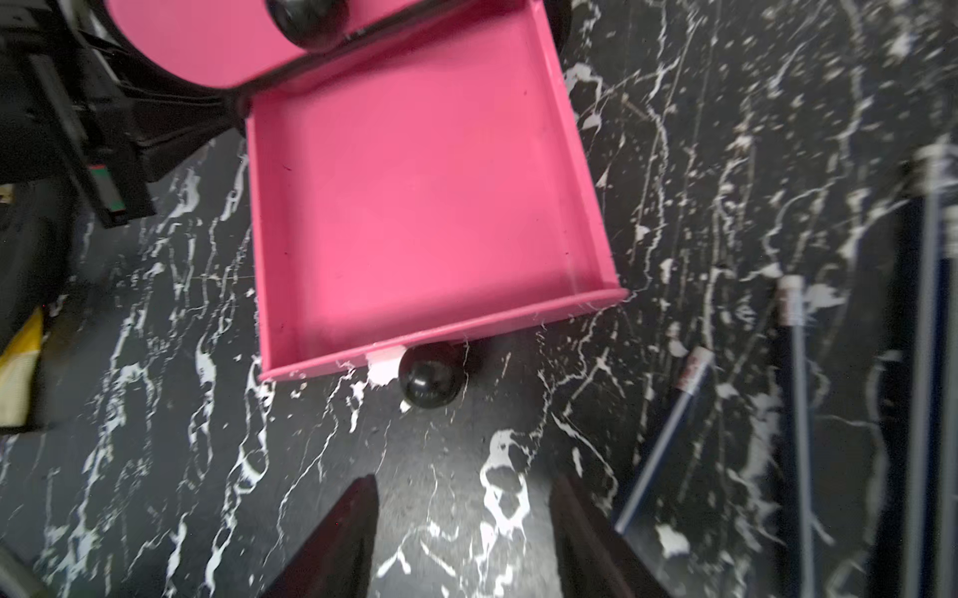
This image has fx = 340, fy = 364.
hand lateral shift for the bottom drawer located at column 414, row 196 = 3 centimeters to the left.
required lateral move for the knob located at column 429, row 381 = Left.
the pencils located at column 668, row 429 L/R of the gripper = Right.
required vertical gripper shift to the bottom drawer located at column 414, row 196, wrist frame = 5 centimeters up.
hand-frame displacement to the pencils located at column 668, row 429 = 9 centimeters to the right, 2 centimeters down, 4 centimeters forward.
